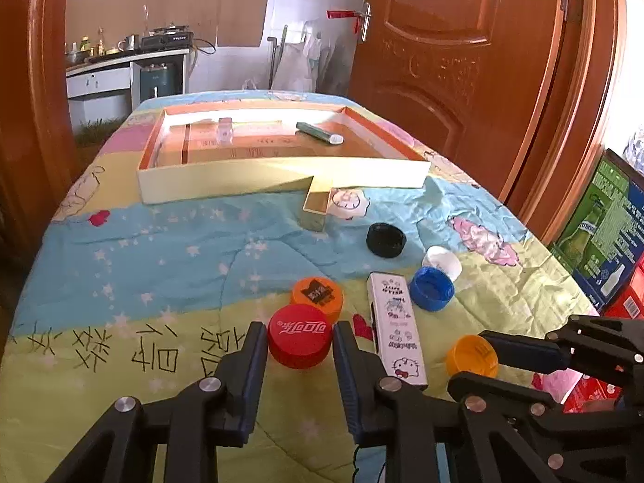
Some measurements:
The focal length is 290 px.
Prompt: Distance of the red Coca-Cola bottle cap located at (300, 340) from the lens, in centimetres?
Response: 12.0 cm

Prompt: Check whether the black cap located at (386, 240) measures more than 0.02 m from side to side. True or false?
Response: True

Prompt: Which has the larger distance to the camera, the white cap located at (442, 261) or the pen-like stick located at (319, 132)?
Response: The pen-like stick

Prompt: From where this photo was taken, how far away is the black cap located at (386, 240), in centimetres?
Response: 21.1 cm

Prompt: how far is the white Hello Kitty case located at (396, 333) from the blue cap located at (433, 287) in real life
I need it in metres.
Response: 0.060 m

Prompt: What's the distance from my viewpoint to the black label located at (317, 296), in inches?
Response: 6.2 in

